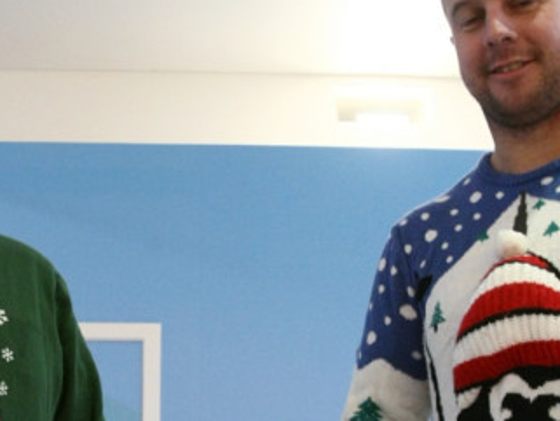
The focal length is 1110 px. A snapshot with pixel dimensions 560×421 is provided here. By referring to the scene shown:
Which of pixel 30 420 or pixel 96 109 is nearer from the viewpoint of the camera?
pixel 30 420

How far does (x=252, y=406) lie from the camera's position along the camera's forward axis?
3493 mm

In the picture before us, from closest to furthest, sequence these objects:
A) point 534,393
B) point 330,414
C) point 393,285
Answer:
point 534,393, point 393,285, point 330,414

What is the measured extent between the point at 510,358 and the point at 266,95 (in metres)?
2.80

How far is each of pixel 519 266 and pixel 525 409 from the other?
18 centimetres

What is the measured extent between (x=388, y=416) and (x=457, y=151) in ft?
8.12

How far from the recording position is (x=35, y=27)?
12.3 feet

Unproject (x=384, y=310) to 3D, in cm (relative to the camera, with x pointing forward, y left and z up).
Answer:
(161, -15, -14)

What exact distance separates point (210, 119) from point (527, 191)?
257 centimetres

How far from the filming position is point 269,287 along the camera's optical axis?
3.67 metres

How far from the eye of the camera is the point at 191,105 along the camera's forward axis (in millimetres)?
3975

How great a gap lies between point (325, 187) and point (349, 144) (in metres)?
0.25

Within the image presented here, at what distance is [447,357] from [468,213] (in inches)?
8.4

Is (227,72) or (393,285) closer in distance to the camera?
(393,285)

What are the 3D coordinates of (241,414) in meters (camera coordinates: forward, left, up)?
(3.48, 0.12, -0.64)

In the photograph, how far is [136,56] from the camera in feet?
12.9

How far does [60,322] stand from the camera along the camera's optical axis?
1.62m

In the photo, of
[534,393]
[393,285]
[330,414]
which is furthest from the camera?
[330,414]

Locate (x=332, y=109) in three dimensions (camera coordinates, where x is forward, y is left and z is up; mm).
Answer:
(4049, -188, 366)

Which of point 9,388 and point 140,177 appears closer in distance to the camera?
point 9,388

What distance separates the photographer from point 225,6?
368cm

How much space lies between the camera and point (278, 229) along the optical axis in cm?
374

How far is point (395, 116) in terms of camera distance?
4142 millimetres
